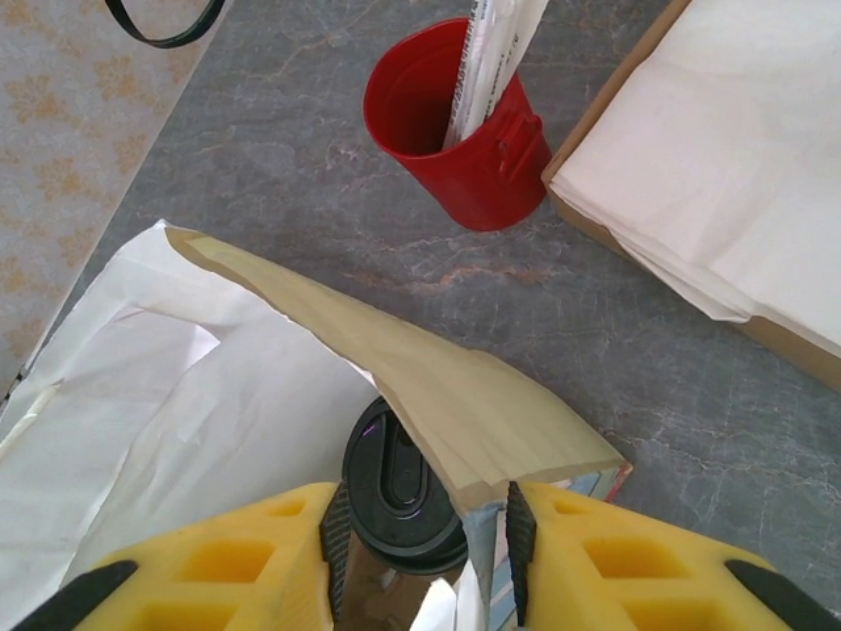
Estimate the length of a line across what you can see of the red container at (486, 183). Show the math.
Physical size ≈ 14.4 cm
Edges: (392, 47), (532, 209)
Apparent size = √((532 − 392)² + (209 − 47)²) = 214 px
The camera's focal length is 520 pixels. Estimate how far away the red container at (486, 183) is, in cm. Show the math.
Depth = focal length × physical size ÷ apparent size = 520 × 14.4 ÷ 214 = 35.0 cm
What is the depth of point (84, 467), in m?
0.180
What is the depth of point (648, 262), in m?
0.297
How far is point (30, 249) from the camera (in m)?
0.641
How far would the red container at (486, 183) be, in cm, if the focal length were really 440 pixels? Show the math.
Depth = focal length × physical size ÷ apparent size = 440 × 14.4 ÷ 214 = 29.6 cm
